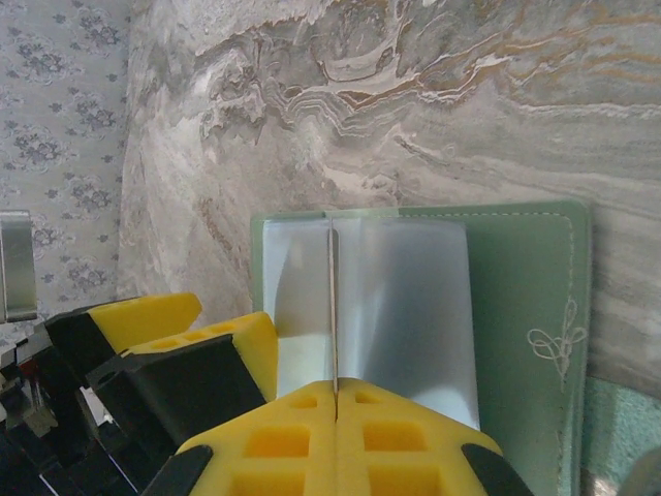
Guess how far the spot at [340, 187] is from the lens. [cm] about 17.1 centimeters
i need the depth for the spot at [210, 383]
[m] about 0.145 meters
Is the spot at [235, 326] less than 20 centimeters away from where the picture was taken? yes
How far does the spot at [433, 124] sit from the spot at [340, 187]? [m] about 0.051 meters
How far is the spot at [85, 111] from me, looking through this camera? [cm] about 55.7 centimeters
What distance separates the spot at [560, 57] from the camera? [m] about 0.101 meters
